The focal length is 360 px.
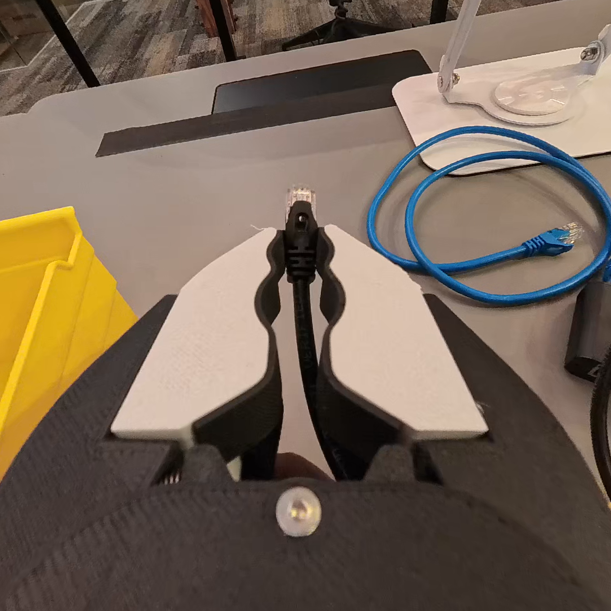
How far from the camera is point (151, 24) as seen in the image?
248.1cm

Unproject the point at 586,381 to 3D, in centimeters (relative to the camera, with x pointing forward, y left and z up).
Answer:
(19.8, -14.8, -3.8)

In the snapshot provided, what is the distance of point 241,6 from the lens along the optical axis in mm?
2431

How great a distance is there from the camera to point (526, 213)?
260 mm

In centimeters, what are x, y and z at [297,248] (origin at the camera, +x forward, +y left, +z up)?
(12.6, 0.3, 2.1)

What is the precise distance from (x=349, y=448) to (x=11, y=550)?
54 mm

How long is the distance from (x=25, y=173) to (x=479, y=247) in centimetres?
46.4

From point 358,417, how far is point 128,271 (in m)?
0.27

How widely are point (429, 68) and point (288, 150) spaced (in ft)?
0.66

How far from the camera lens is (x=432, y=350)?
8.0cm

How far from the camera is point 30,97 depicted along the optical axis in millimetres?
2066

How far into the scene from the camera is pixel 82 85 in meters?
2.07

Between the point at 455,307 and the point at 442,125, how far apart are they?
19.3 cm

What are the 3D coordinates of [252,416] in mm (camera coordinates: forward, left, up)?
(73, 10, -21)

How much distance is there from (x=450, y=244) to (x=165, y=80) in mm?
446

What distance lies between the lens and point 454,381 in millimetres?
74

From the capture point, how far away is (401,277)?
100 millimetres

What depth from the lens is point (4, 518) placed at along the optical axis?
0.06m
